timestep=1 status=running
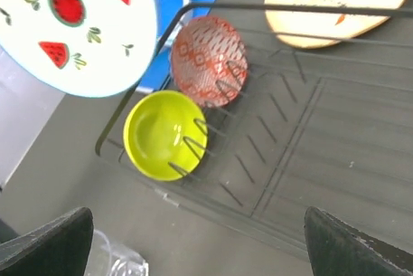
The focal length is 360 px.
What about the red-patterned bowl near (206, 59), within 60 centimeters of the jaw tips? Yes.
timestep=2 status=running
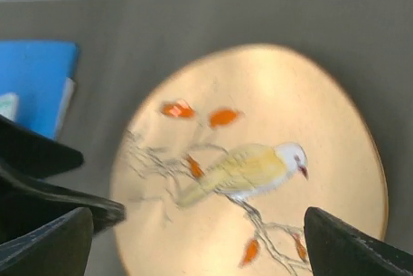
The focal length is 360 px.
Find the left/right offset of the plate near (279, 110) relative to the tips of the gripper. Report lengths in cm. right by 5.4
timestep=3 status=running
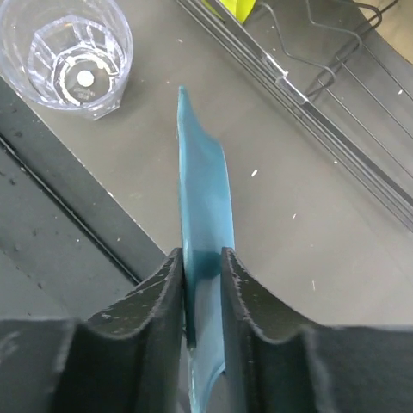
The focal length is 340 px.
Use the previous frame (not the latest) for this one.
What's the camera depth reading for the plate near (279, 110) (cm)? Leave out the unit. 24.5
